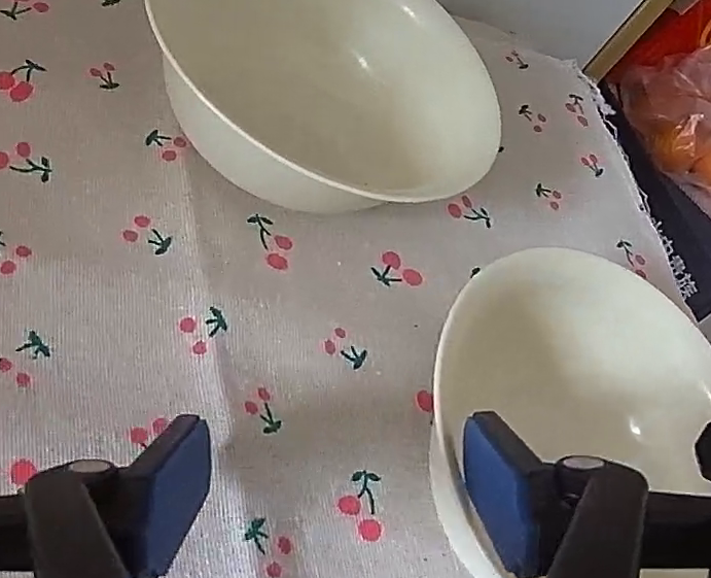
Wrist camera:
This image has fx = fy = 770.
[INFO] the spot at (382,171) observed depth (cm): 24
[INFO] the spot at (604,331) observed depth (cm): 21
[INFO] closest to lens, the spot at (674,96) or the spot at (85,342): spot at (85,342)
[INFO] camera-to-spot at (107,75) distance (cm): 22
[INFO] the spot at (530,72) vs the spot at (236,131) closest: spot at (236,131)
